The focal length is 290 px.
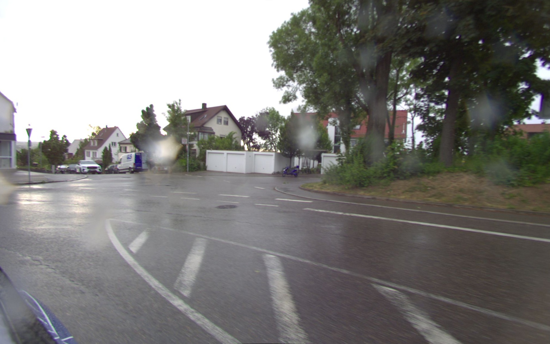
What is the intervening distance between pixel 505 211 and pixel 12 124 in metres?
41.2

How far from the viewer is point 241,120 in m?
49.5

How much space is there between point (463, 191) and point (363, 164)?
3.68 meters

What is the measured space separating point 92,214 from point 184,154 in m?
30.2

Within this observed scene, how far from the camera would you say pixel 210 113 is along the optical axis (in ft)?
154

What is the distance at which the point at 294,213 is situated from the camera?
805 centimetres

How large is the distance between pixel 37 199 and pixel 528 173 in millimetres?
18106

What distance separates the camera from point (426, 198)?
370 inches

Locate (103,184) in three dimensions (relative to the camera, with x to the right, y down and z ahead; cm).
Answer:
(-1117, 85, 1907)

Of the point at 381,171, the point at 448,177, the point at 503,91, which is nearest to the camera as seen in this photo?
the point at 448,177

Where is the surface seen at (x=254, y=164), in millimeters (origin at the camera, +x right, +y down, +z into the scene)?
(-2029, -825, 35579)

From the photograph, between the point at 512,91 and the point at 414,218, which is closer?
the point at 414,218

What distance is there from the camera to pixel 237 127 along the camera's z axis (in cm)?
4959

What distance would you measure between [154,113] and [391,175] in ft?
98.3

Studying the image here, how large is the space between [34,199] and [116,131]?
7542 centimetres

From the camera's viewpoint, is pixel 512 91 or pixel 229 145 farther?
pixel 229 145

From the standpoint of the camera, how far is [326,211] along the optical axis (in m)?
8.25

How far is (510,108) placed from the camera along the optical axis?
1477cm

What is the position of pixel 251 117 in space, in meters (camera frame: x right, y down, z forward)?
(-3.22, -8.80, 48.87)

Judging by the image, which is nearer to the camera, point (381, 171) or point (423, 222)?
point (423, 222)

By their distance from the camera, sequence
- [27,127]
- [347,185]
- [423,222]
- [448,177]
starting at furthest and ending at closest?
1. [27,127]
2. [347,185]
3. [448,177]
4. [423,222]

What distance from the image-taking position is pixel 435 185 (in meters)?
10.2

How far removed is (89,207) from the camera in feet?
32.4
